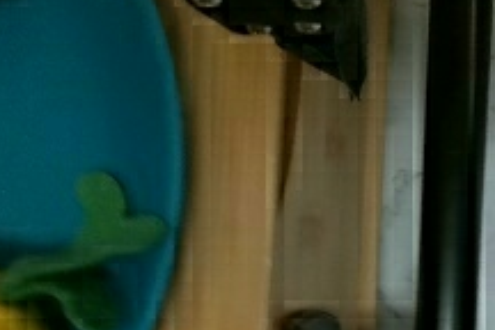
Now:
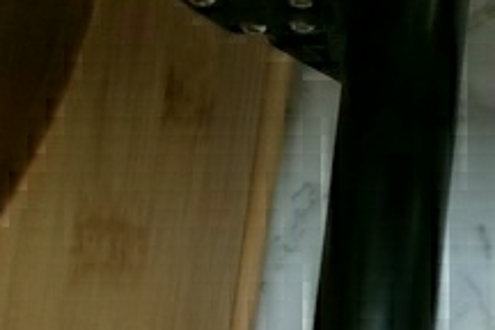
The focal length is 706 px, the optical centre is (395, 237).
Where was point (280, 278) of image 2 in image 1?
[391, 232]
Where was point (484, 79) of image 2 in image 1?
out of view
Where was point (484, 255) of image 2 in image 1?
out of view
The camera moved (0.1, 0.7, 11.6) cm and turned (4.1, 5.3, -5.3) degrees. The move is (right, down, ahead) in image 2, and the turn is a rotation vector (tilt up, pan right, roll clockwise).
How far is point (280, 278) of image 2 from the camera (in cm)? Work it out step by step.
Match in image 1: (391, 232)
Lens distortion: small
Without the rotation = (391, 232) rotated by (-4.1, -5.3, 5.3) degrees = (324, 279)
Shift in x = 324 - 280 = 44 px
Pixels from centre = 324 - 395 = -71 px
Depth = (focal length * move right - pixels from centre * move ahead) / shift = (706 * 0.1 - (-71) * 11.6) / 44 = (70.6 - (-823.6)) / 44 = 894.2 / 44 = 20.3 cm
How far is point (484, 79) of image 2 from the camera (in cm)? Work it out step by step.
Match in image 1: out of view, so can't triangulate
Depth: about 21.5 cm
